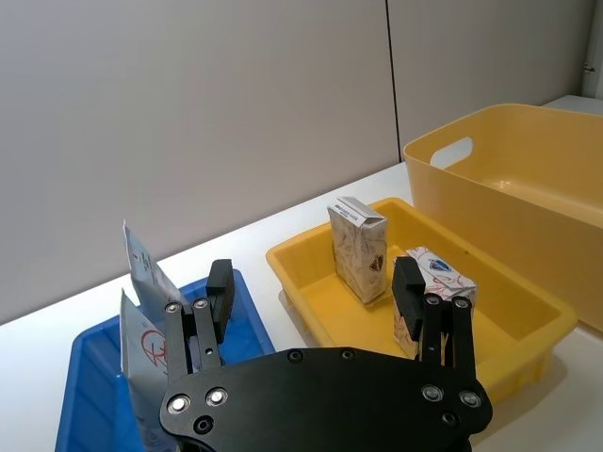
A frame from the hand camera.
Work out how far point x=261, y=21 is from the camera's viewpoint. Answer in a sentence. The estimated depth of point x=261, y=21 from the camera is 48.8 cm.
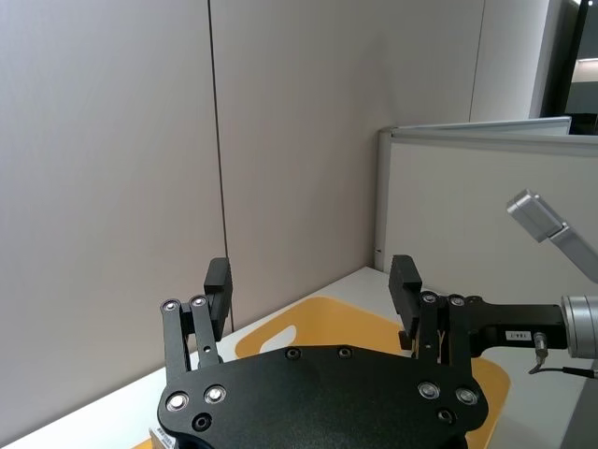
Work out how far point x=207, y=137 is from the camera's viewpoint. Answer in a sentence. The estimated depth of point x=207, y=137 from the camera is 56.2 cm.
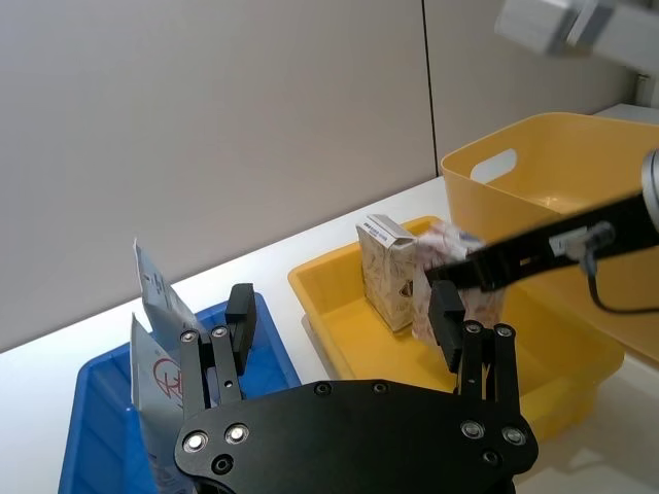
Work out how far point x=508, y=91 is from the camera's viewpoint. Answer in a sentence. The estimated depth of point x=508, y=91 from the camera is 66.4 cm.
